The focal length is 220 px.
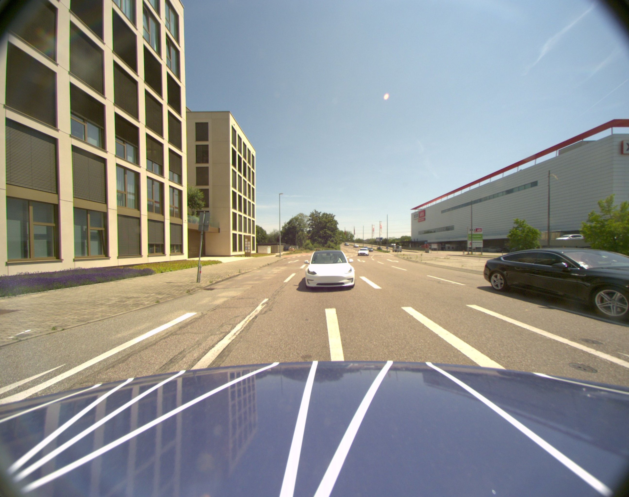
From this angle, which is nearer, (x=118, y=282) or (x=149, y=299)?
(x=149, y=299)

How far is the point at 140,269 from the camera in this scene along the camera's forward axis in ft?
48.2

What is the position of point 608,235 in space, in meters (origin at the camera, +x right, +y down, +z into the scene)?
(33.05, -1.77, 24.99)

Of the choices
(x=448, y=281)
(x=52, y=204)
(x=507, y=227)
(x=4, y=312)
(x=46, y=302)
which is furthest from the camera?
(x=507, y=227)

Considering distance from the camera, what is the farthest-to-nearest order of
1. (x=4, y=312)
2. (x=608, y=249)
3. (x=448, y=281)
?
(x=608, y=249), (x=448, y=281), (x=4, y=312)

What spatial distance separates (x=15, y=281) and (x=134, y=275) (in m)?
3.96

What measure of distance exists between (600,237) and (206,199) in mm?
53130

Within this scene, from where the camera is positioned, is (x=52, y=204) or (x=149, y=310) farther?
(x=52, y=204)

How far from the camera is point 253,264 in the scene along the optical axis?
870 inches

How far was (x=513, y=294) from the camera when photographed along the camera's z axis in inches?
284

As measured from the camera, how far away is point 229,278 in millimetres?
12913

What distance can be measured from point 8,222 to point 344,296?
15.7 m

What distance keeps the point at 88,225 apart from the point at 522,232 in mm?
53250

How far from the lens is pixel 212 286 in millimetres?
10656

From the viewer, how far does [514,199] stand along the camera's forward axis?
252 ft

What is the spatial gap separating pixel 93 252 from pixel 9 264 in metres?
4.16

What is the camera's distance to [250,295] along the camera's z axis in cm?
835

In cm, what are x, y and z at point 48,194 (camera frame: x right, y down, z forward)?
(-1404, -297, 1162)

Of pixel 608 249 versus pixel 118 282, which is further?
pixel 608 249

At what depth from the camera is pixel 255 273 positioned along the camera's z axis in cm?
1565

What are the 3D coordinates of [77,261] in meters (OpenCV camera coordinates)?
(-13.70, 0.61, 12.70)

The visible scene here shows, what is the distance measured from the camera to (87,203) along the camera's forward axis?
13.4m

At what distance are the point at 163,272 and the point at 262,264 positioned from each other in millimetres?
9557
